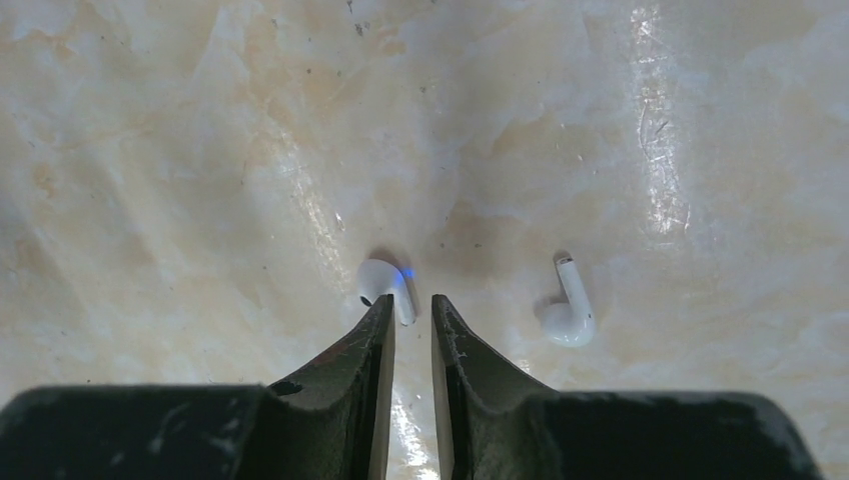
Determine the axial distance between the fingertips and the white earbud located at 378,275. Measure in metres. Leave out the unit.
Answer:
0.017
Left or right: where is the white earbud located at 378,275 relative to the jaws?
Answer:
left
